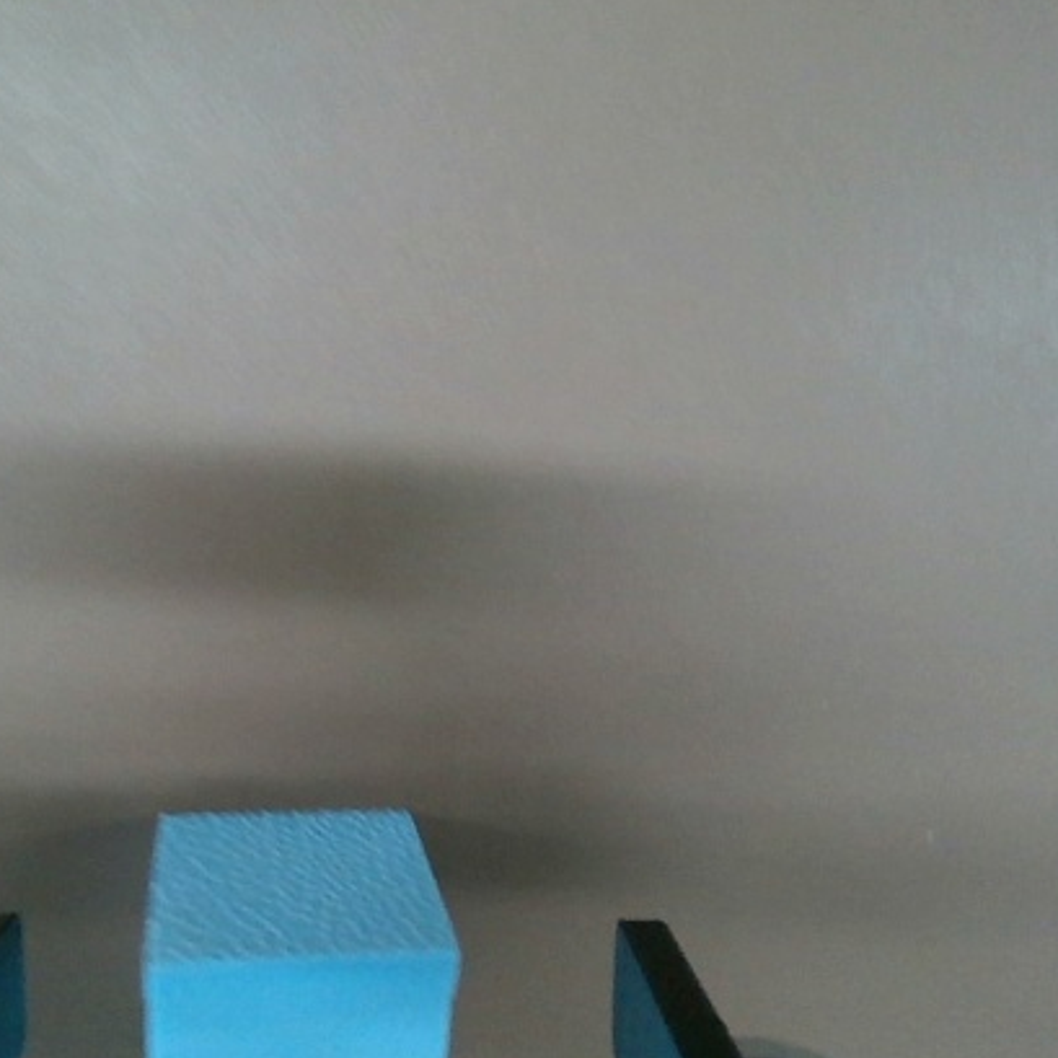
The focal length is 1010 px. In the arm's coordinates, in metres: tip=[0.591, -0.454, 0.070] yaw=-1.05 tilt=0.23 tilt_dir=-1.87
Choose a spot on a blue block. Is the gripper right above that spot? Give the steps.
Blue block: at (303, 989)
Going straight down, the gripper lands at: (290, 743)
Offset right in the picture: about -0.002 m
Offset up in the picture: about -0.022 m
Picture right, in the arm's axes = (cos(yaw), sin(yaw)) = (cos(-1.05), sin(-1.05)) = (0.498, -0.867)
Picture up, in the arm's axes = (-sin(yaw), cos(yaw)) = (0.867, 0.498)
Move = offset right * picture right + offset up * picture up = -0.002 * (0.498, -0.867) + (-0.022) * (0.867, 0.498) = (-0.020, -0.009) m
Goal = tip + move = (0.591, -0.454) + (-0.020, -0.009) = (0.571, -0.463) m
Length of the move = sqrt((-0.020)^2 + (-0.009)^2) = 0.022 m
Lined up (within 0.02 m)? 0.022 >= 0.02, so no
